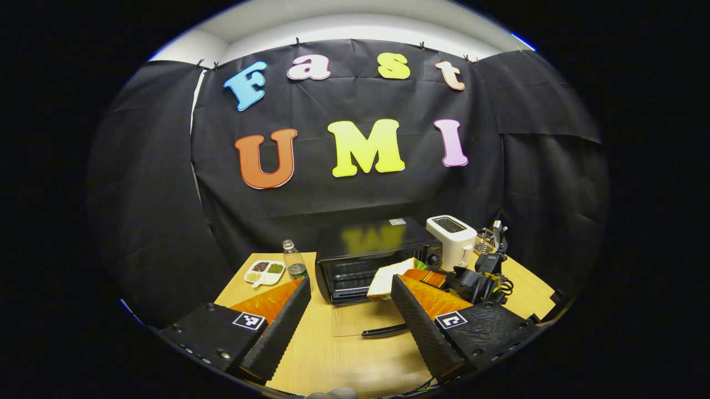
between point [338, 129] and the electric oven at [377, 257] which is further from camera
Point [338, 129]
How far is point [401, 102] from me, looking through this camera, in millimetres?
~743 mm
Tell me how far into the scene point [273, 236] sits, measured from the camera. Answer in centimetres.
~81 cm
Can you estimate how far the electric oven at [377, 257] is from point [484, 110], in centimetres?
~110 cm
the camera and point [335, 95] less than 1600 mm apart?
Yes
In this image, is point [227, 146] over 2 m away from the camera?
No
